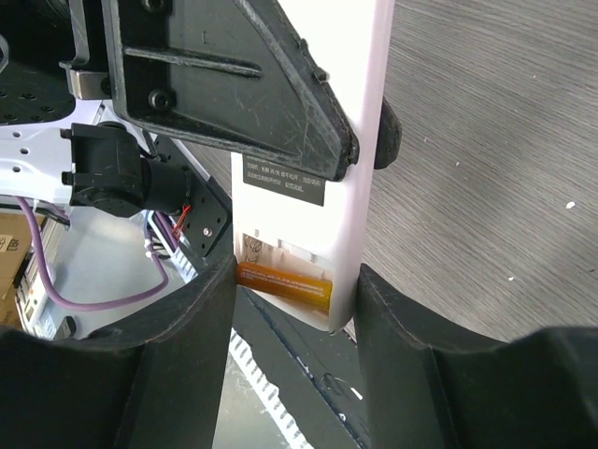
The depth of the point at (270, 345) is 37.8 centimetres.
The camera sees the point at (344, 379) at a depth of 32.8 centimetres.
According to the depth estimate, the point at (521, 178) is 25.9 centimetres from the camera.
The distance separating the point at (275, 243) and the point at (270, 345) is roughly 27.4 centimetres.
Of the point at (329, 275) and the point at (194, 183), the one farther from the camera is the point at (194, 183).
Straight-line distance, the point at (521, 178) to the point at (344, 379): 22.0 centimetres.
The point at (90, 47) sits 12.1 centimetres from the camera.
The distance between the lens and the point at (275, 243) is 13.1 centimetres.
